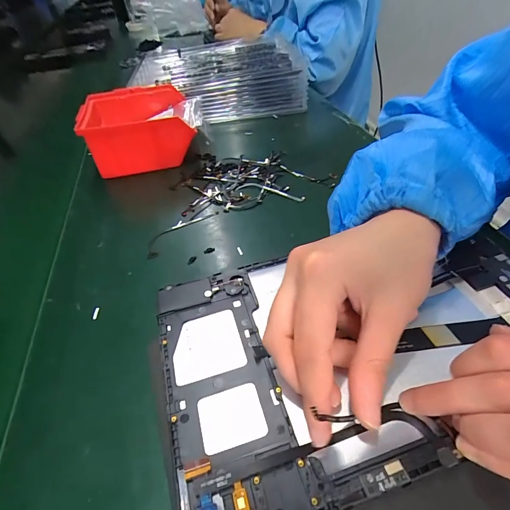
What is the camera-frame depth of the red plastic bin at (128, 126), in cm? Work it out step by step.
Edge pixels: (74, 132), (196, 132)
True size parallel to the image plane ≈ 16.6 cm
Size in pixels = 196 - 74 = 122 px
Focal length ≈ 310 px
Distance from the camera = focal length * true size / size in pixels = 310 * 16.6 / 122 = 42.2 cm
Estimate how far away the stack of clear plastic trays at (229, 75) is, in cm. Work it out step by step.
Edge pixels: (128, 86), (306, 64)
True size parallel to the image plane ≈ 31.8 cm
Size in pixels = sqrt((306 - 128)^2 + (86 - 64)^2) = 179 px
Distance from the camera = focal length * true size / size in pixels = 310 * 31.8 / 179 = 55.1 cm
